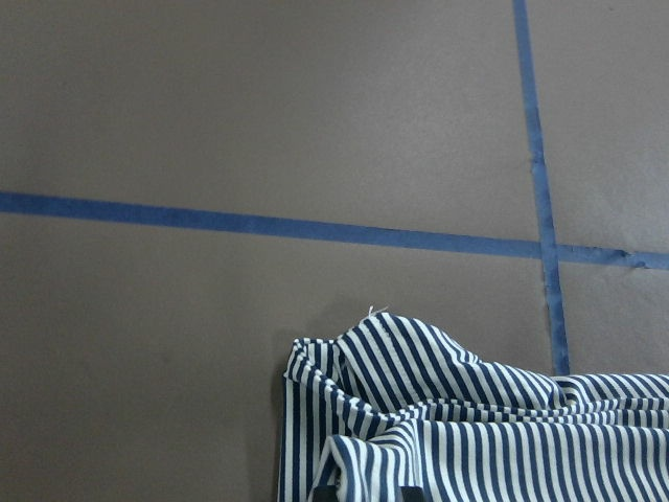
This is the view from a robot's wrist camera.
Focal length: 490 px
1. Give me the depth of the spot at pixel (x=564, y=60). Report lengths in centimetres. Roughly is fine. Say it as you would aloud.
Thirty-two centimetres.
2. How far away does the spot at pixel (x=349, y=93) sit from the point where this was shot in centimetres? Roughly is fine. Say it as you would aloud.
Twenty-eight centimetres.
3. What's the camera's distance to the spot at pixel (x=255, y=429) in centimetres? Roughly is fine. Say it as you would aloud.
Twenty-two centimetres.
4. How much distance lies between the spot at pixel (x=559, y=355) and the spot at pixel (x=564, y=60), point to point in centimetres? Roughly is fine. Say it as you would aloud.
Nineteen centimetres.
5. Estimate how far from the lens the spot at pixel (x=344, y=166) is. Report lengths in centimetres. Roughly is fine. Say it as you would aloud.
Twenty-seven centimetres.
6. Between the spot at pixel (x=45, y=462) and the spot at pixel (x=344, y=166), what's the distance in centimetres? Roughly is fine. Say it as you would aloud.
Nineteen centimetres.
